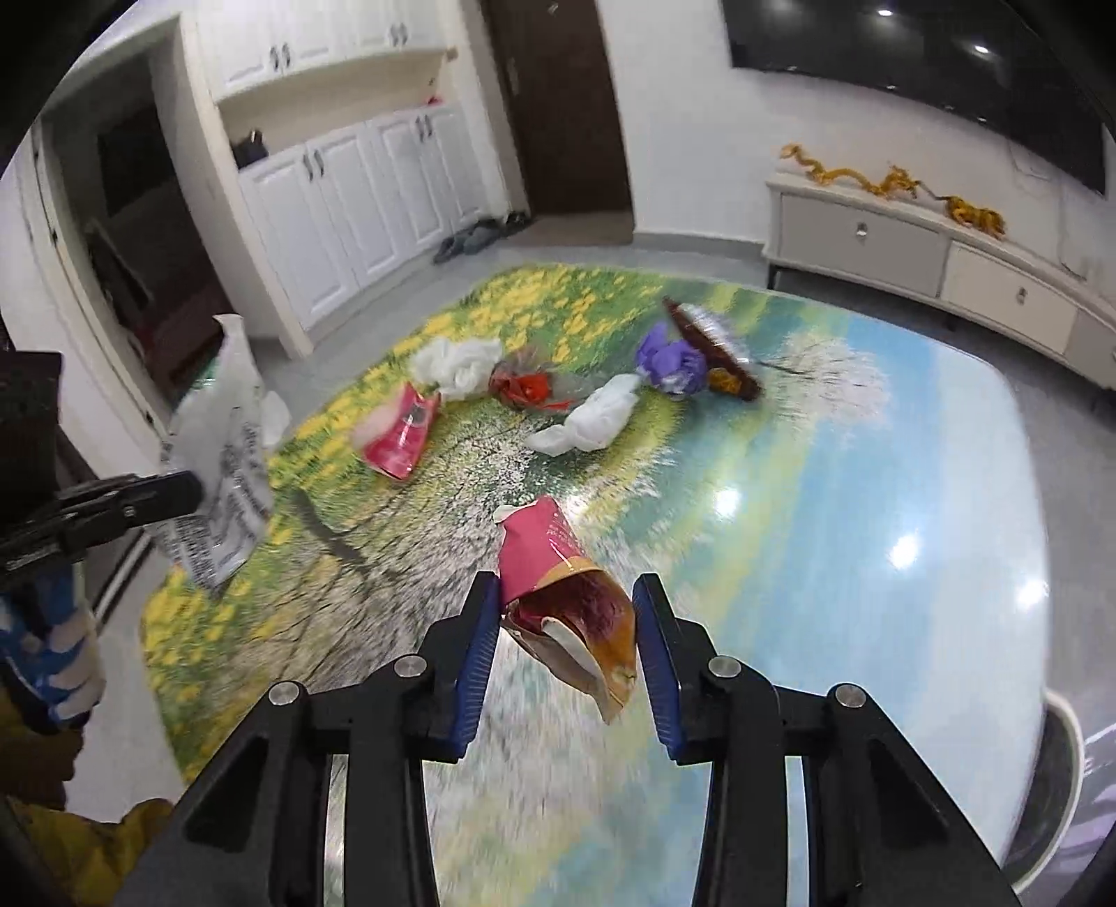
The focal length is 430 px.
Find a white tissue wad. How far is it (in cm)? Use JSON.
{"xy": [602, 417], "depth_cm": 23.7}
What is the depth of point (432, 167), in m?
1.860
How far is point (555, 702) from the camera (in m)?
0.162
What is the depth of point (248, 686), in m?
0.180
